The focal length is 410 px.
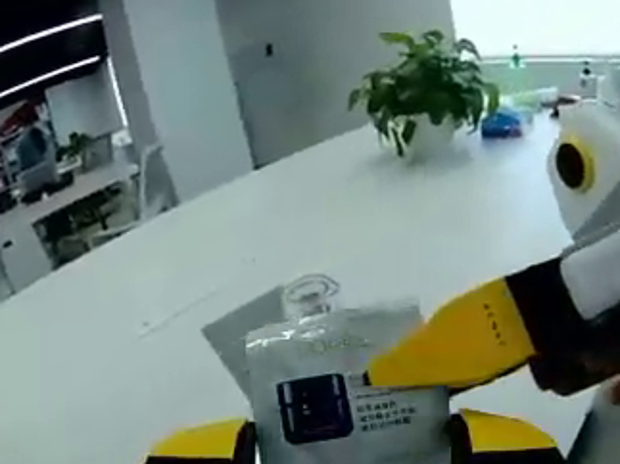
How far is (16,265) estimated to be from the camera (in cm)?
181.1

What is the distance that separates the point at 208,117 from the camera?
3020mm

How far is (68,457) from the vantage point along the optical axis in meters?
0.37

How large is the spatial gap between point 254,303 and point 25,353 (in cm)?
66.4

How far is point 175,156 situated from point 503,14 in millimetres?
2469

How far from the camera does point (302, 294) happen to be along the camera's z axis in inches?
11.26

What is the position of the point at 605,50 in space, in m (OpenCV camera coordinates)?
(1.573, -0.999, 1.604)

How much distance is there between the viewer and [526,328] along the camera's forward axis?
0.11m

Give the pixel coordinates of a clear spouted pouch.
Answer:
(336,390)

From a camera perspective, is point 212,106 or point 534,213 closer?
point 534,213

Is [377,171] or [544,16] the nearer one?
[377,171]

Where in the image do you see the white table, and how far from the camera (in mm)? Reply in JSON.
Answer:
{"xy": [114, 328], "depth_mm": 633}

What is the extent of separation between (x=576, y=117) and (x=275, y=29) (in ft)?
11.79

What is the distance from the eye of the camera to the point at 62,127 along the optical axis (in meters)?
4.98

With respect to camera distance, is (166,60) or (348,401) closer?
(348,401)

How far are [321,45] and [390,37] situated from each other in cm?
219.6

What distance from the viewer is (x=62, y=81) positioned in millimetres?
4865

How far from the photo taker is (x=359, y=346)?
0.408 ft

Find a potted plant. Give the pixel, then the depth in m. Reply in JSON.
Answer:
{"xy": [423, 89], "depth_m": 0.944}

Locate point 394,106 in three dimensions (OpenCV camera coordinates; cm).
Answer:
(21.6, -32.8, 100.7)
